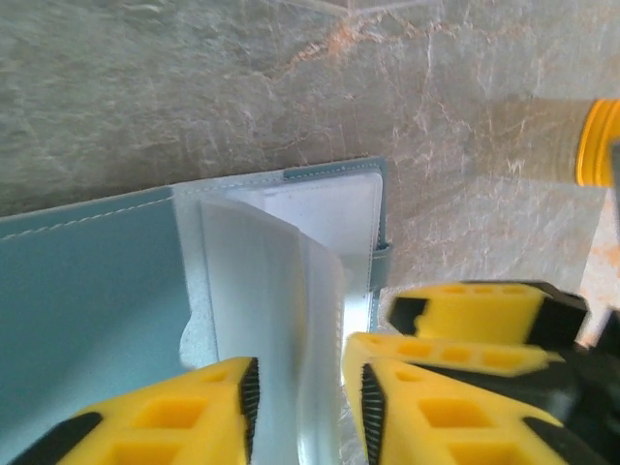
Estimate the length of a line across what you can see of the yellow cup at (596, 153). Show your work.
Real size ~ 8.7 cm
Opposite edges: (592, 185), (604, 99)
Size in the image = sqrt((604 - 592)**2 + (185 - 99)**2) = 87 px
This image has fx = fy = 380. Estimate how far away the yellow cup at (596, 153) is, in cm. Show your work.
Distance from the camera = focal length * real size / size in the image = 380 * 8.7 / 87 = 38.0 cm
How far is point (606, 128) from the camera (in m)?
0.368
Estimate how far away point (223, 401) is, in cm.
7.0
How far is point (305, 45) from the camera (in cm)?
13.4
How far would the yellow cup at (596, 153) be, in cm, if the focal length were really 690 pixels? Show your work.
Distance from the camera = focal length * real size / size in the image = 690 * 8.7 / 87 = 69.0 cm
